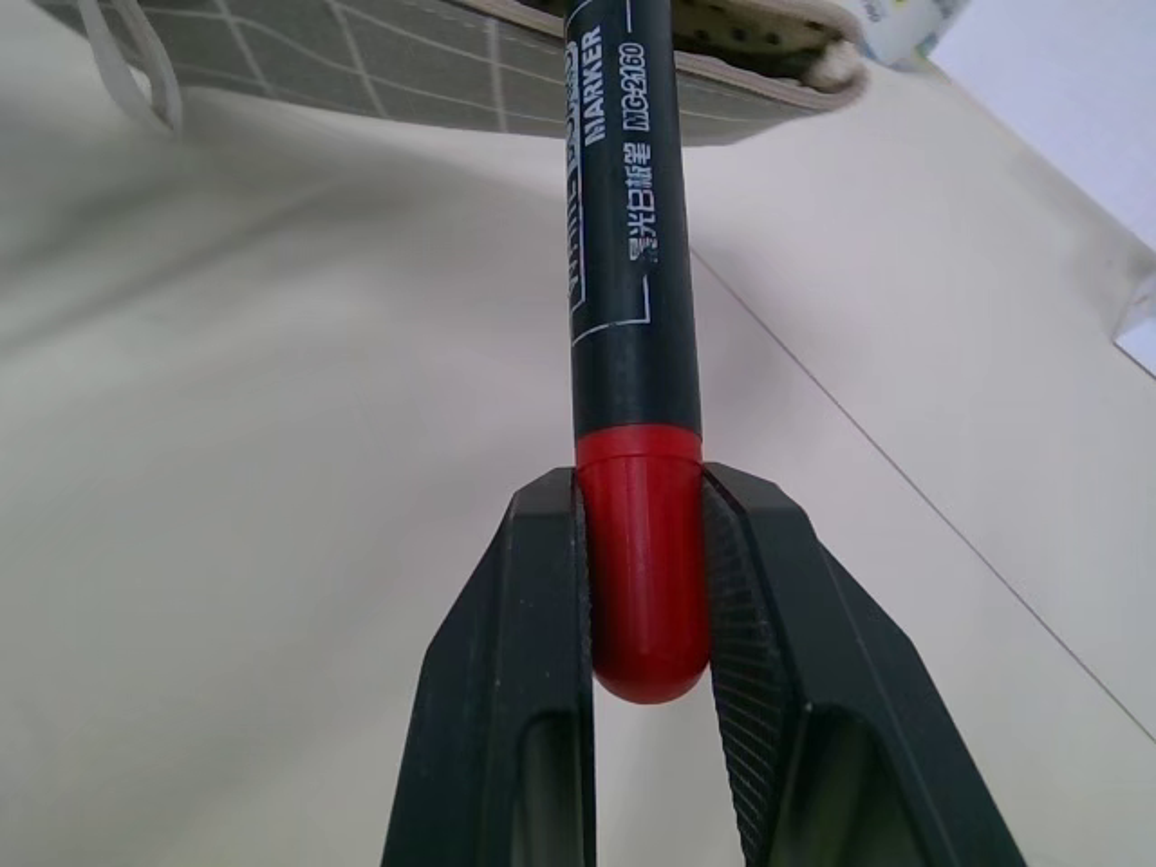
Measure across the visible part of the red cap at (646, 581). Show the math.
True span ≈ 3.3 cm
Opposite edges: (636, 427), (655, 703)
Span in the image = √((655 − 636)² + (703 − 427)²) = 277 px
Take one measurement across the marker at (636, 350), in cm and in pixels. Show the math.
True span ≈ 1.6 cm
Opposite edges: (572, 353), (693, 349)
Span in the image = √((693 − 572)² + (353 − 349)²) = 121 px
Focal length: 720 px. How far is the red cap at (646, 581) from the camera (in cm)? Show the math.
Depth = focal length × true span ÷ span in the image = 720 × 3.3 ÷ 277 = 8.6 cm
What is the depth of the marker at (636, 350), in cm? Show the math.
Depth = focal length × true span ÷ span in the image = 720 × 1.6 ÷ 121 = 9.5 cm
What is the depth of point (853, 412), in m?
0.298
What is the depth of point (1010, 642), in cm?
25.5
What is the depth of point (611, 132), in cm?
10.2
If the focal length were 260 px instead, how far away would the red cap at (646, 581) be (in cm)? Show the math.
Depth = focal length × true span ÷ span in the image = 260 × 3.3 ÷ 277 = 3.1 cm
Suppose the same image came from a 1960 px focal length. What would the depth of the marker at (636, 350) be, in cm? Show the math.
Depth = focal length × true span ÷ span in the image = 1960 × 1.6 ÷ 121 = 25.9 cm
